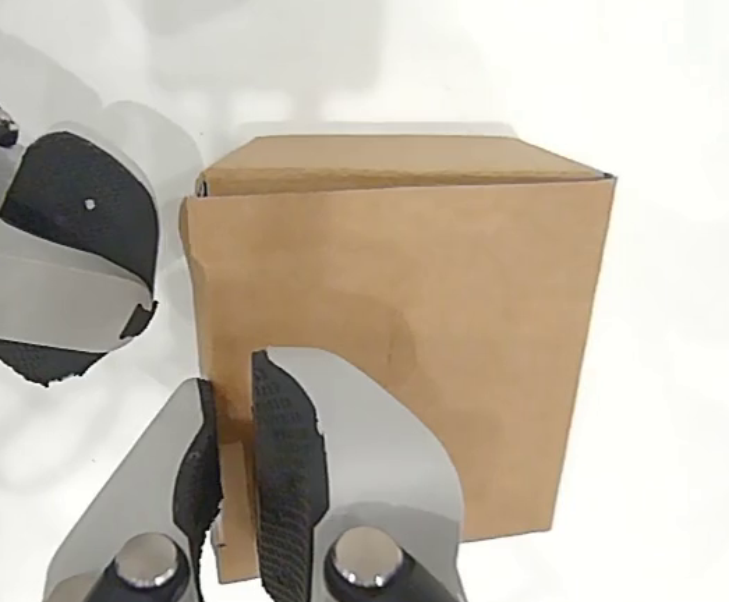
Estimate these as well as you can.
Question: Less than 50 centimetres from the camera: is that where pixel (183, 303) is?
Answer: Yes.

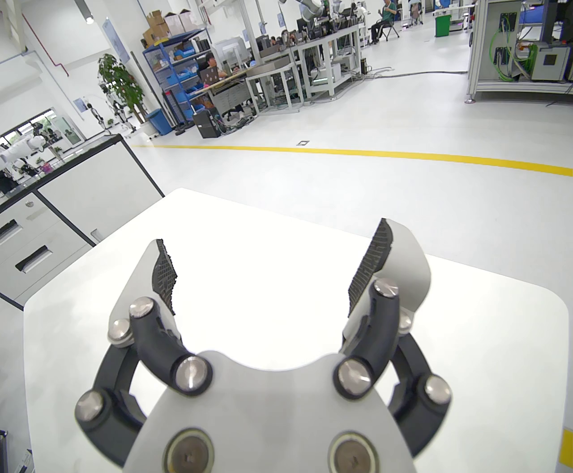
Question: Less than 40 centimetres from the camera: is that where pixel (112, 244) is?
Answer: No.

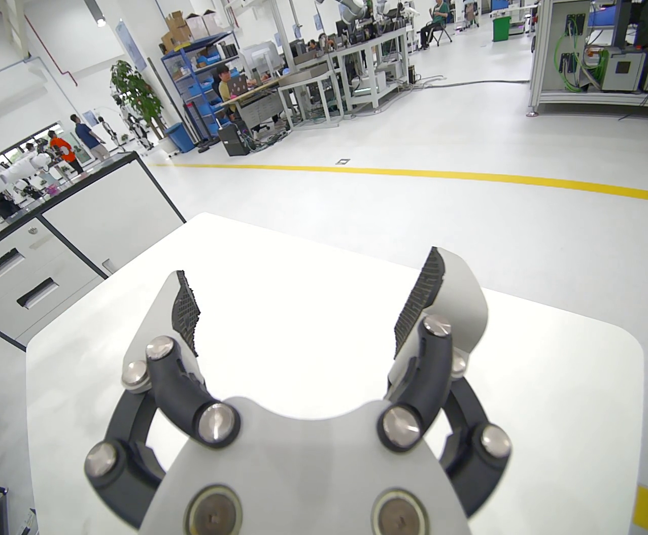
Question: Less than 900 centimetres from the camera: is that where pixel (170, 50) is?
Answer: Yes.

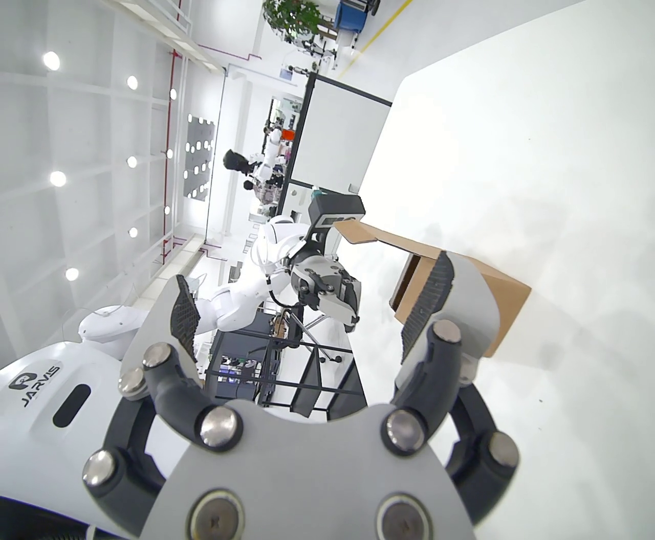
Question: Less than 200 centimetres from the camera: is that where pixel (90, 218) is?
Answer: No.

